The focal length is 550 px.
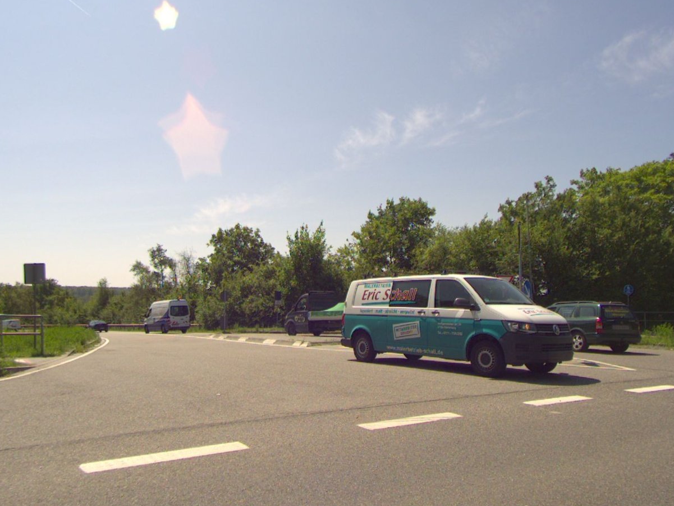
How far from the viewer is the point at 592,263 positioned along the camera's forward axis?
36.2m

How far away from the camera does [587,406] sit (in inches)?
296

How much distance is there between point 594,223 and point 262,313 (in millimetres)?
23312

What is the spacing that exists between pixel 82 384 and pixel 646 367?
1108 cm

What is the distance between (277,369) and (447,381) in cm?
310

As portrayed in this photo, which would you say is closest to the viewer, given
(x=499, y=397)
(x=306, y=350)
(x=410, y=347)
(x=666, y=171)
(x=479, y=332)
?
(x=499, y=397)

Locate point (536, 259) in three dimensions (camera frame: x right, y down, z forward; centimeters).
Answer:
(1257, 48, 3727)

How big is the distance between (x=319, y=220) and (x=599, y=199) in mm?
19266

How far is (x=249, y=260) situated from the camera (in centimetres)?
5161

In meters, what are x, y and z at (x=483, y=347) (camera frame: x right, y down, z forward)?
(2.67, 1.69, 10.55)

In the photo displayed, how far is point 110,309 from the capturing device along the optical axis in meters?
75.2

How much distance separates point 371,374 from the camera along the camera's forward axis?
31.8ft

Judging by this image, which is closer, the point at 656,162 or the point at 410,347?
the point at 410,347

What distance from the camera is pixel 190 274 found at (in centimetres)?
5466

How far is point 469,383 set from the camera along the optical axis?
29.4 feet

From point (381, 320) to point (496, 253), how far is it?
26.1 meters

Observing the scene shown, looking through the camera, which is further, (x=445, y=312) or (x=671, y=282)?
(x=671, y=282)

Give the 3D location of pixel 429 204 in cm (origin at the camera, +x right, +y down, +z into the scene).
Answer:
(731, -376, 4670)

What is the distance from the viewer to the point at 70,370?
987cm

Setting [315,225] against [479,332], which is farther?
[315,225]

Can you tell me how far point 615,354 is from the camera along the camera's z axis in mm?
14980

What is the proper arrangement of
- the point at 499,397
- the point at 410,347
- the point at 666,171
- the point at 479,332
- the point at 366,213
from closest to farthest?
the point at 499,397 → the point at 479,332 → the point at 410,347 → the point at 666,171 → the point at 366,213

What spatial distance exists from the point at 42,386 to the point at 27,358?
5.11 metres
